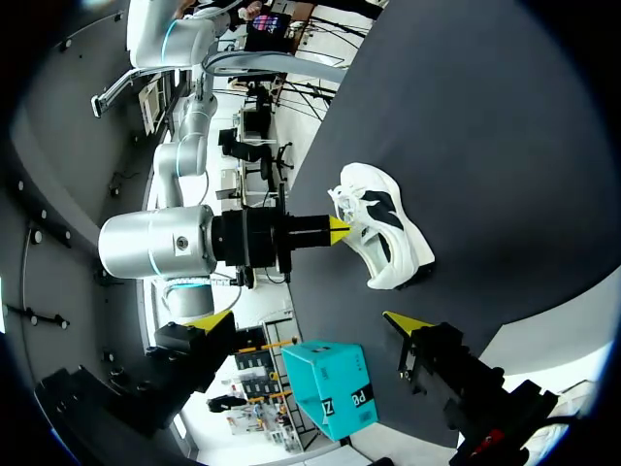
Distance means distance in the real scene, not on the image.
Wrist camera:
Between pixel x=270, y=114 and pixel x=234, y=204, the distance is 8 ft.
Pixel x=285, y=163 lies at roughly 11 ft from the camera.
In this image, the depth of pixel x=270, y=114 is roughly 14 ft.
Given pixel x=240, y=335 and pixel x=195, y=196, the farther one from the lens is pixel x=195, y=196.
